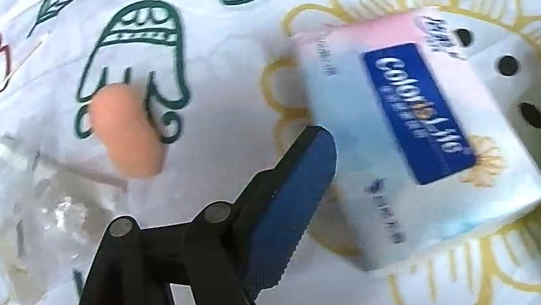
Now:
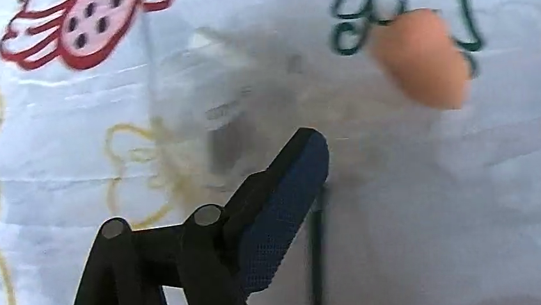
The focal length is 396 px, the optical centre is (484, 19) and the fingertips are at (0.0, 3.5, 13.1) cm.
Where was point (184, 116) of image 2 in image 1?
[4, 215]
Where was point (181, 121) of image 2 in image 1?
[3, 219]
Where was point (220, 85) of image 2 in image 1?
[15, 185]
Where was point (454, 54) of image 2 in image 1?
[141, 122]
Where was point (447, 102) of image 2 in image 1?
[139, 172]
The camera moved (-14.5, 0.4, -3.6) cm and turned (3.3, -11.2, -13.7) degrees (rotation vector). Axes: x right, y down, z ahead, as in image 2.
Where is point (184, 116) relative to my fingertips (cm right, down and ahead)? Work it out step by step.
Same point in image 1: (4, 215)
Lens distortion: too large to triangulate
Depth by eye ≈ 15.5 cm
Right of the camera ≈ -15.3 cm
Down from the camera ≈ 5.0 cm
Offset = (right, down, depth) - fingertips = (-15.3, 5.0, 15.5) - (0.0, 3.5, 13.1) = (-15.3, 1.5, 2.4) cm
Between the fingers? no
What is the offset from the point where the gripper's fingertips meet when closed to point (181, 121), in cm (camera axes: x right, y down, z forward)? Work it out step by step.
Same point in image 1: (3, 219)
Lens distortion: too large to triangulate
Depth by eye ≈ 15.2 cm
Right of the camera ≈ -15.4 cm
Down from the camera ≈ 5.2 cm
Offset = (right, down, depth) - fingertips = (-15.4, 5.2, 15.2) - (0.0, 3.5, 13.1) = (-15.4, 1.7, 2.1) cm
Between the fingers? no
